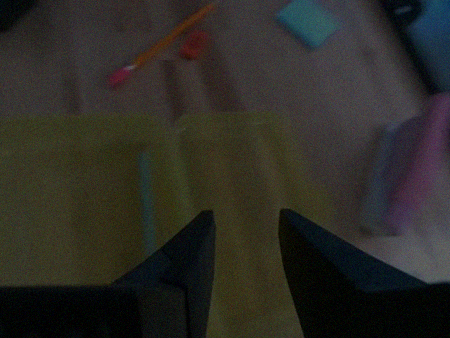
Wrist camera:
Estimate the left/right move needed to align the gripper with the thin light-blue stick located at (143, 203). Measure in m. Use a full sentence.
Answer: The left-right offset of the thin light-blue stick located at (143, 203) with respect to the end effector is 0.083 meters to the left.
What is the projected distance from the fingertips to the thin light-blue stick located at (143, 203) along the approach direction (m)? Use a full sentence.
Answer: Depth-wise, along the approach, the thin light-blue stick located at (143, 203) lies in front of the fingers by 0.153 meters.
